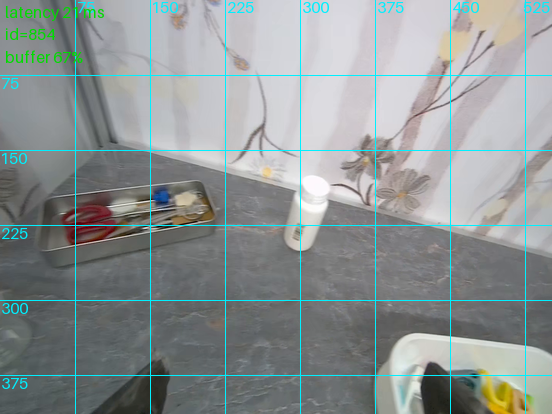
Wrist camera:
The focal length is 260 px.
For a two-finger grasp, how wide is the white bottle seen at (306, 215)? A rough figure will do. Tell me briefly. Somewhere near 5cm.
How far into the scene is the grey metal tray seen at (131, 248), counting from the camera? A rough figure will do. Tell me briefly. 34cm.
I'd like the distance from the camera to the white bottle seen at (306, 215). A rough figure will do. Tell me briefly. Roughly 35cm from the viewpoint.
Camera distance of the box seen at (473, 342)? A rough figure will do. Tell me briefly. Approximately 29cm.
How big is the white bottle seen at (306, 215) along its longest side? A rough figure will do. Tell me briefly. Approximately 11cm.
